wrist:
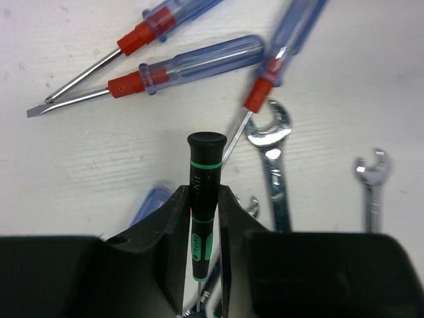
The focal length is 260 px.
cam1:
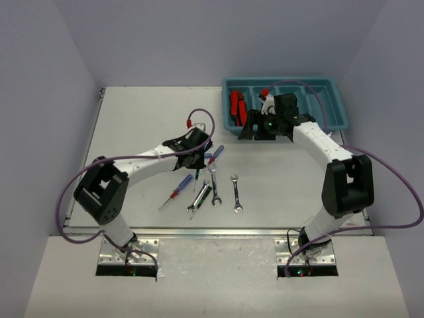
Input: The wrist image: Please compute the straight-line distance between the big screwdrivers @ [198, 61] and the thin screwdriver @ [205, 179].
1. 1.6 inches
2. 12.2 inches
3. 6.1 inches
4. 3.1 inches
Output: 4
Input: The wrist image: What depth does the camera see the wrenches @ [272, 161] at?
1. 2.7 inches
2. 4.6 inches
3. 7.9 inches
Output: 3
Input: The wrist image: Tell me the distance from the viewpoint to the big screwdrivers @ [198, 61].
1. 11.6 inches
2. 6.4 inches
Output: 2
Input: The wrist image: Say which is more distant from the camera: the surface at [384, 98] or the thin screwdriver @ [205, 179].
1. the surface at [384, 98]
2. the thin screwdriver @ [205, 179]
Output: 1
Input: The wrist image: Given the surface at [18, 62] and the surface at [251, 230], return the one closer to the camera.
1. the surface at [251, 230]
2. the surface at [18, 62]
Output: 1
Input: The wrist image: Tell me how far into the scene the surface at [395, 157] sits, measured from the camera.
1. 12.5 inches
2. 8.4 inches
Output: 2
